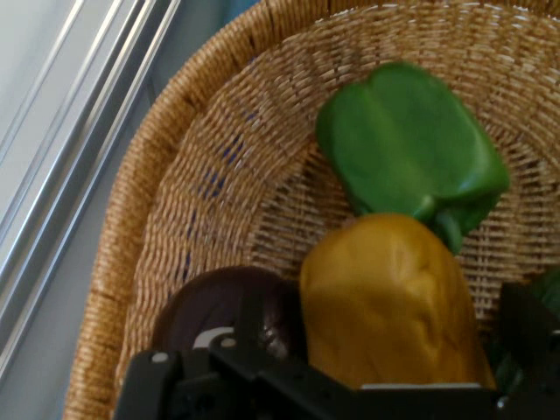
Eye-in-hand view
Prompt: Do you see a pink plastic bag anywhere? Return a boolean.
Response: false

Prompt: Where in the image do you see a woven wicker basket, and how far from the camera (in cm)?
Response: <131, 201>, 24.1 cm

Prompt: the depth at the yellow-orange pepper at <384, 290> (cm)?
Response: 17.6 cm

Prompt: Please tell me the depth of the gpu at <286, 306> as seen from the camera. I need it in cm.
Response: gpu not found

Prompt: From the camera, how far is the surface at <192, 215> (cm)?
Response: 27.8 cm

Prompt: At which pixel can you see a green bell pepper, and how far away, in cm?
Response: <410, 149>, 22.3 cm

